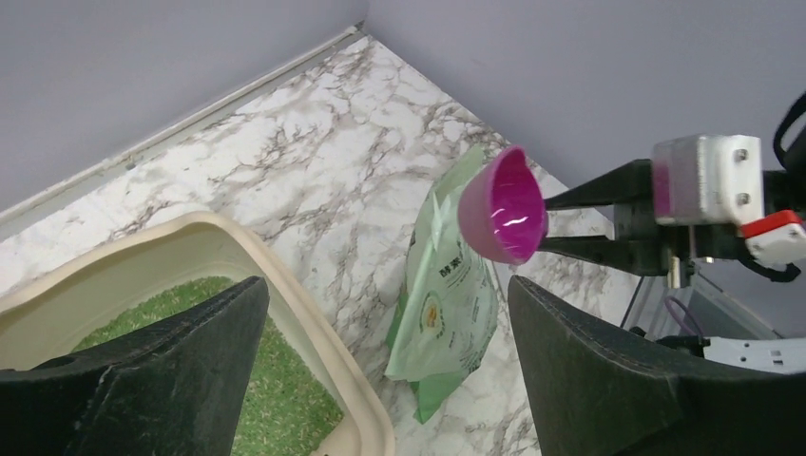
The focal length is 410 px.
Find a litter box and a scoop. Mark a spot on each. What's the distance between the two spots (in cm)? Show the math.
Litter box: at (200, 246), depth ≈ 48.4 cm
Scoop: at (502, 204), depth ≈ 25.2 cm
Gap in the image plane ≈ 30.4 cm
Depth gap = 48.4 − 25.2 = 23.2 cm
Straight-line distance = √(gap in the image plane² + depth gap²) = √(30.4² + 23.2²) = 38.2 cm
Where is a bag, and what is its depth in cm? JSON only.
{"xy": [446, 313], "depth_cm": 42.7}
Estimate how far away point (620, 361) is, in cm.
7.4
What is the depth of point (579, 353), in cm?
8.9
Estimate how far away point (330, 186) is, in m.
0.648
